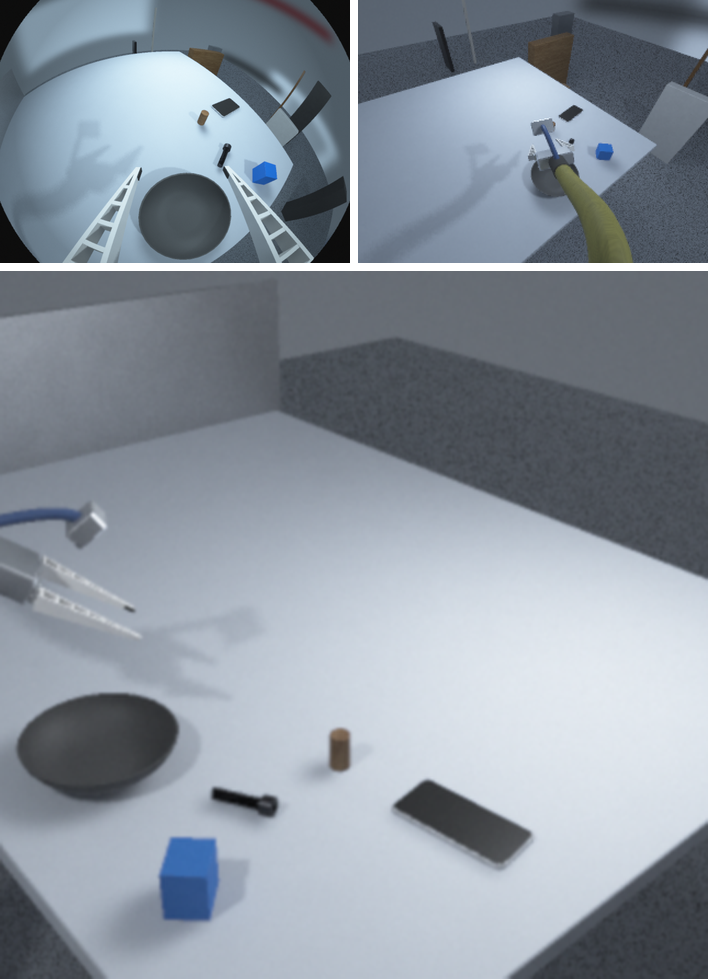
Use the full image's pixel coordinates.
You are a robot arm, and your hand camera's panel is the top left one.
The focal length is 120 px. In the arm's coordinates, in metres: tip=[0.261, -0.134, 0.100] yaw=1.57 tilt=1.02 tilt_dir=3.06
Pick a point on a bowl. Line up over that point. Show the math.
Bowl: at (185, 216)
Going straight down, the gripper lands at: (169, 191)
Offset right in the image: about 0.037 m
Offset up in the image: about -0.059 m
Image right, in the arm's axes = (cos(yaw), sin(yaw)) = (cos(1.57), sin(1.57)) = (0.001, 1.000)
Image up, in the arm's axes = (-sin(yaw), cos(yaw)) = (-1.000, 0.001)
Move = offset right * image right + offset up * image up = 0.037 * (0.001, 1.000) + (-0.059) * (-1.000, 0.001) = (0.059, 0.037) m
Target = tip + move = (0.261, -0.134) + (0.059, 0.037) = (0.320, -0.097) m
Length of the move = sqrt(0.059^2 + 0.037^2) = 0.070 m
Lined up to begin with (within 0.02 m)? 0.070 >= 0.02, so no
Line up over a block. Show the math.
Block: at (264, 173)
Going straight down, the gripper lands at: (169, 191)
Offset right in the image: about 0.253 m
Offset up in the image: about 0.015 m
Image right, in the arm's axes = (cos(yaw), sin(yaw)) = (cos(1.57), sin(1.57)) = (0.001, 1.000)
Image up, in the arm's axes = (-sin(yaw), cos(yaw)) = (-1.000, 0.001)
Move = offset right * image right + offset up * image up = 0.253 * (0.001, 1.000) + 0.015 * (-1.000, 0.001) = (-0.015, 0.253) m
Target = tip + move = (0.261, -0.134) + (-0.015, 0.253) = (0.246, 0.119) m
Length of the move = sqrt((-0.015)^2 + 0.253^2) = 0.253 m
Lined up to begin with (within 0.02 m)? 0.253 >= 0.02, so no
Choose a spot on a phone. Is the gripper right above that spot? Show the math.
Phone: at (225, 107)
Going straight down, the gripper lands at: (169, 191)
Offset right in the image: about 0.228 m
Offset up in the image: about 0.312 m
Image right, in the arm's axes = (cos(yaw), sin(yaw)) = (cos(1.57), sin(1.57)) = (0.001, 1.000)
Image up, in the arm's axes = (-sin(yaw), cos(yaw)) = (-1.000, 0.001)
Move = offset right * image right + offset up * image up = 0.228 * (0.001, 1.000) + 0.312 * (-1.000, 0.001) = (-0.312, 0.228) m
Target = tip + move = (0.261, -0.134) + (-0.312, 0.228) = (-0.051, 0.094) m
Length of the move = sqrt((-0.312)^2 + 0.228^2) = 0.386 m
Lined up (within 0.02 m)? 0.386 >= 0.02, so no
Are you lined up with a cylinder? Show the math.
Cylinder: at (203, 117)
Going straight down, the gripper lands at: (169, 191)
Offset right in the image: about 0.098 m
Offset up in the image: about 0.208 m
Image right, in the arm's axes = (cos(yaw), sin(yaw)) = (cos(1.57), sin(1.57)) = (0.001, 1.000)
Image up, in the arm's axes = (-sin(yaw), cos(yaw)) = (-1.000, 0.001)
Move = offset right * image right + offset up * image up = 0.098 * (0.001, 1.000) + 0.208 * (-1.000, 0.001) = (-0.208, 0.098) m
Target = tip + move = (0.261, -0.134) + (-0.208, 0.098) = (0.053, -0.036) m
Length of the move = sqrt((-0.208)^2 + 0.098^2) = 0.230 m
Lined up (within 0.02 m)? 0.230 >= 0.02, so no
